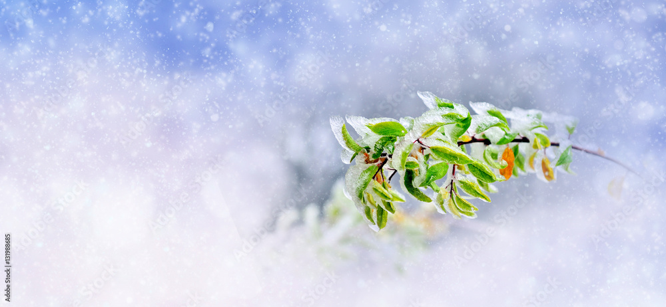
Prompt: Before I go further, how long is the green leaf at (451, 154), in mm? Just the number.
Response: 27

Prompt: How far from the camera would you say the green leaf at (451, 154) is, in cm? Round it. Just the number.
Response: 26

